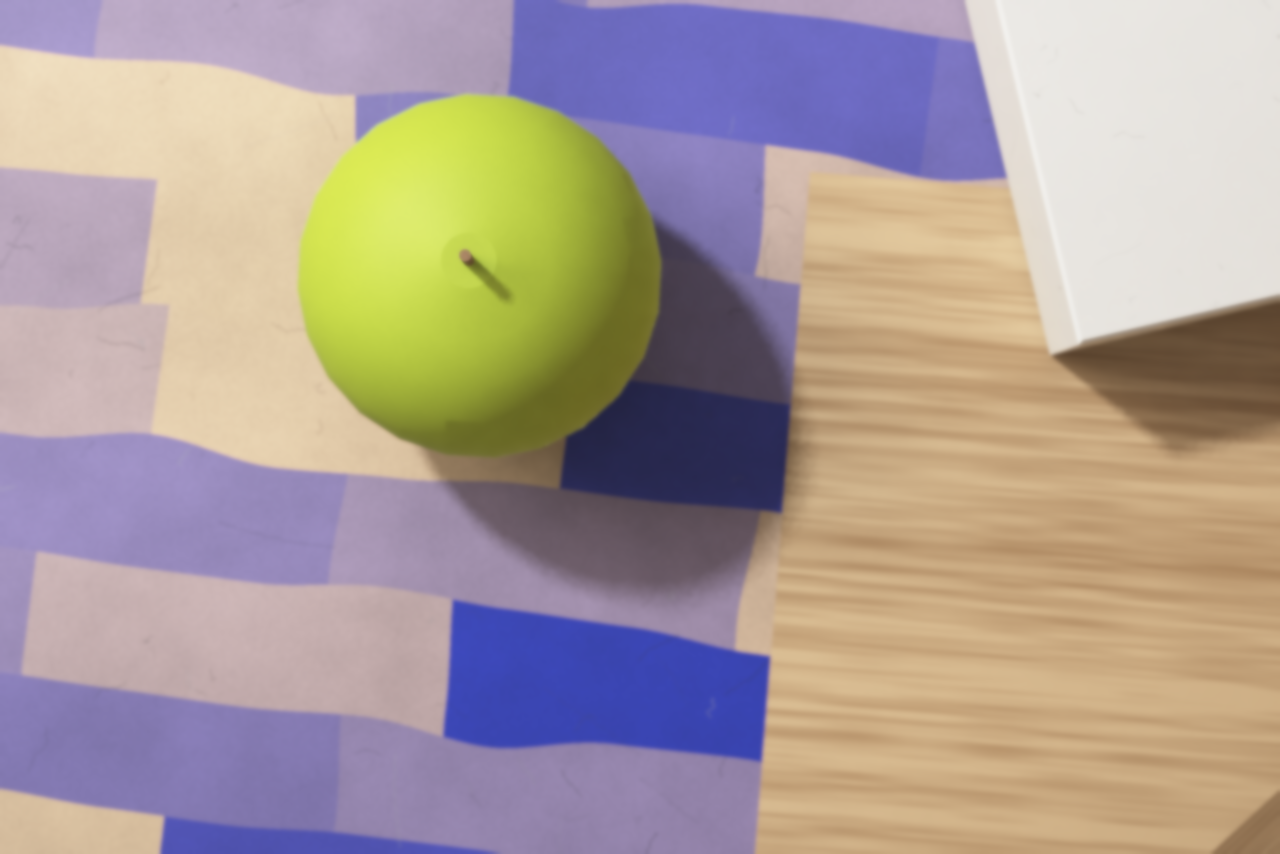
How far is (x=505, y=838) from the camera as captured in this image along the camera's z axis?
1.833ft

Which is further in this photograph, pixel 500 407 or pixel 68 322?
pixel 68 322

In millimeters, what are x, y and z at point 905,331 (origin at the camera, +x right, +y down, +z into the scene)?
(63, -23, 562)

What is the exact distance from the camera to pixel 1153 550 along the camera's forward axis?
560 mm

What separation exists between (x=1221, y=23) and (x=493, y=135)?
0.164 meters

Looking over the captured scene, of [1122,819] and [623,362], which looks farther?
[1122,819]

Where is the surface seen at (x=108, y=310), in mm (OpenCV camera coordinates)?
(-126, -28, 563)

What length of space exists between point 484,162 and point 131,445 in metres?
0.125

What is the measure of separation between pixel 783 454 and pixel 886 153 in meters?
0.075

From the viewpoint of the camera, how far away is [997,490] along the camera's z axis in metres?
0.561

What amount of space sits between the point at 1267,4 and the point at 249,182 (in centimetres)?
23.7

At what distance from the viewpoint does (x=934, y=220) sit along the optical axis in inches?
22.16

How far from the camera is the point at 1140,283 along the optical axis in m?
0.524

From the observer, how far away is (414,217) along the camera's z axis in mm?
491

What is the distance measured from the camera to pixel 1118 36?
0.526 m

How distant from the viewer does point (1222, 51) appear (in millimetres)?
526

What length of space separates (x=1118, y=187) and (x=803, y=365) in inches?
3.37

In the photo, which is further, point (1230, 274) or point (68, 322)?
point (68, 322)

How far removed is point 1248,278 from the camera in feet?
1.719

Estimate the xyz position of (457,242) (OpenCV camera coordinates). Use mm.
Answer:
(-37, -38, 489)

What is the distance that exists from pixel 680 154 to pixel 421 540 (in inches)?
4.32
